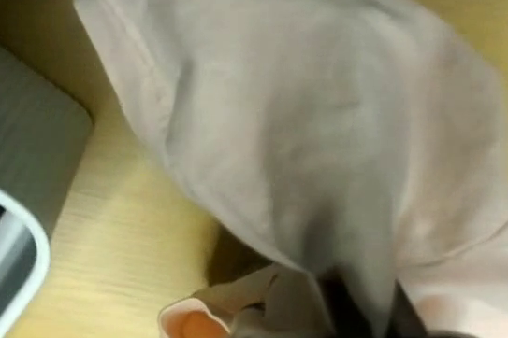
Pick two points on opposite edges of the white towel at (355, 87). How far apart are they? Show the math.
Actual size ≈ 8.1 cm
Edges: (253, 247), (411, 1)
Apparent size = √((411 − 253)² + (247 − 1)²) = 292 px
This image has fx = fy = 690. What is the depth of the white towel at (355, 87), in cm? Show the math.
Depth = focal length × actual size / apparent size = 690 × 8.1 / 292 = 19.1 cm
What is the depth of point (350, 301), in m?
0.150
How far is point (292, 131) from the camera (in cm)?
18.1
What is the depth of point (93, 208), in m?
0.444
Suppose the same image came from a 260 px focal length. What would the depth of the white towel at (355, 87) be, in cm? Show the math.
Depth = focal length × actual size / apparent size = 260 × 8.1 / 292 = 7.2 cm
